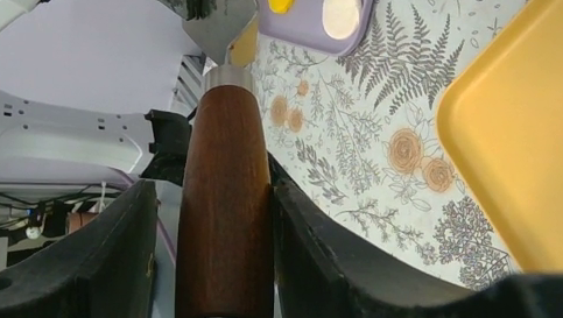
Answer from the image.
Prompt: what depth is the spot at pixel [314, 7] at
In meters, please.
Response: Approximately 0.572 meters.

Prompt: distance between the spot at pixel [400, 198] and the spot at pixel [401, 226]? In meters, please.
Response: Approximately 0.024 meters.

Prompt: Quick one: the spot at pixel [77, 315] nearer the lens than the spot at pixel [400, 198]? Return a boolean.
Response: True

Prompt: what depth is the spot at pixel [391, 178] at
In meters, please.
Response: Approximately 0.472 meters.

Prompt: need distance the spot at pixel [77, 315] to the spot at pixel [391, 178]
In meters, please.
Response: Approximately 0.429 meters.

